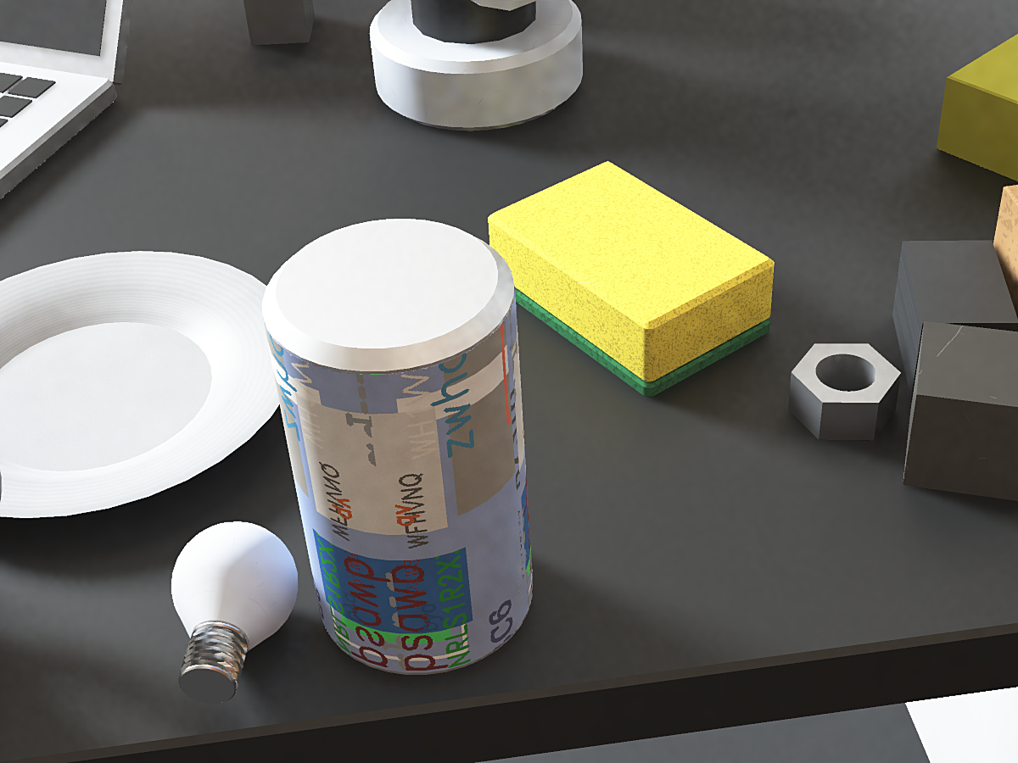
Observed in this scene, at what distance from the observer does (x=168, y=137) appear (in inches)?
27.80

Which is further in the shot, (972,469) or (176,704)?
(972,469)

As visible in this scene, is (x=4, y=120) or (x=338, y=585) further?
(x=4, y=120)

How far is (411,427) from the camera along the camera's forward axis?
0.385 m

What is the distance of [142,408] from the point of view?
0.547 m

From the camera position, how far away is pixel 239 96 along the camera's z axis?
0.734 meters

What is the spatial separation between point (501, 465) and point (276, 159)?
317mm

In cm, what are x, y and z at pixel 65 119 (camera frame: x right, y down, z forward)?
(-20.4, -12.1, 70.2)

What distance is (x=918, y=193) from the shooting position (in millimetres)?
637

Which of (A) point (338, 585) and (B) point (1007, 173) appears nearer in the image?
(A) point (338, 585)

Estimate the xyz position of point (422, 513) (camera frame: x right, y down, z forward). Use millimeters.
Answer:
(-23, 35, 404)

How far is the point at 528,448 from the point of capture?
52.6 centimetres

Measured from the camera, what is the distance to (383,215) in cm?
64.5

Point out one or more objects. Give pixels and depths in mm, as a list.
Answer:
- can [405,440]: 388 mm
- sponge [633,276]: 544 mm

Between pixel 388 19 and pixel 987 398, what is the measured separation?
1.178 ft

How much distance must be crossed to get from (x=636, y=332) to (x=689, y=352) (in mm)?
25

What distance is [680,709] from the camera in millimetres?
455

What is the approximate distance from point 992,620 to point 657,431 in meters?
0.130
